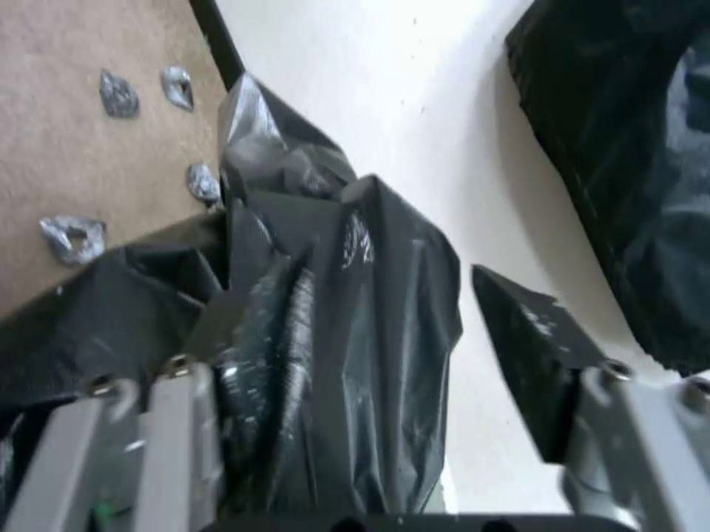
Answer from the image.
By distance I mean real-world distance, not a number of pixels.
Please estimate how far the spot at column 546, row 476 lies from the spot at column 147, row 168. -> ~25 inches
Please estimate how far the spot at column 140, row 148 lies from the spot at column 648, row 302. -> ~25 inches
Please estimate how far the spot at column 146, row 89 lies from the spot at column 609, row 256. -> ~26 inches
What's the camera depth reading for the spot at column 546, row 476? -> ~18 inches
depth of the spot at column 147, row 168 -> ~20 inches
